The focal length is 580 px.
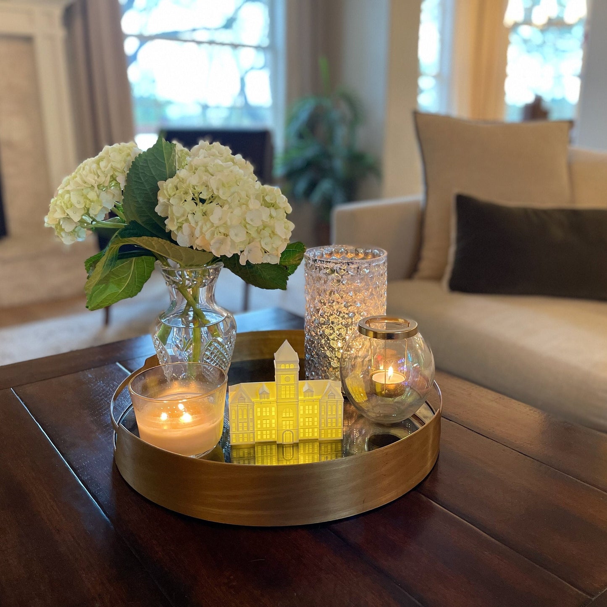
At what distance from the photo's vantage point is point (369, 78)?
4.14 meters

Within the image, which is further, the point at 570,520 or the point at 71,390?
the point at 71,390

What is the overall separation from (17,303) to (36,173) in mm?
831

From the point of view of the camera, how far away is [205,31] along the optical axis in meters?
3.92

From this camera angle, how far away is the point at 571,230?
1728mm

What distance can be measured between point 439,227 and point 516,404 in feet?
3.43

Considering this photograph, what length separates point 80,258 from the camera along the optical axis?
3328 millimetres

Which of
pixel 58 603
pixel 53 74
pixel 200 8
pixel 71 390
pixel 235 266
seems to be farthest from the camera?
pixel 200 8

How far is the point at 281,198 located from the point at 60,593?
0.54 m

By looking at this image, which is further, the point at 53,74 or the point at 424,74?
the point at 424,74

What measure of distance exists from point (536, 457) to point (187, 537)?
0.50 metres

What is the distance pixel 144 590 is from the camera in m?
0.59

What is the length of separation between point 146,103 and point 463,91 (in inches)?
113

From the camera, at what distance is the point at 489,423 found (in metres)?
0.93

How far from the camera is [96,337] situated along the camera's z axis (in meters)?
2.64

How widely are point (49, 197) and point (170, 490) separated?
3249 mm

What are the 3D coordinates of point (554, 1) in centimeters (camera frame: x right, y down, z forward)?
(217, -261, 496)

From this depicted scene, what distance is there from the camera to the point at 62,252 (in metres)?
3.23

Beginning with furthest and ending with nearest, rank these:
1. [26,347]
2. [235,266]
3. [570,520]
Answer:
[26,347] → [235,266] → [570,520]

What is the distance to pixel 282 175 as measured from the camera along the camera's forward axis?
429 cm

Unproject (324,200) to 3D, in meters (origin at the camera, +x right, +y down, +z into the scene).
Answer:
(0.15, -0.75, 4.18)

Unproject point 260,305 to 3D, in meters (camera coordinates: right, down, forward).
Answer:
(-0.24, 0.01, 3.20)

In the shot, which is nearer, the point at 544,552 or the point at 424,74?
the point at 544,552
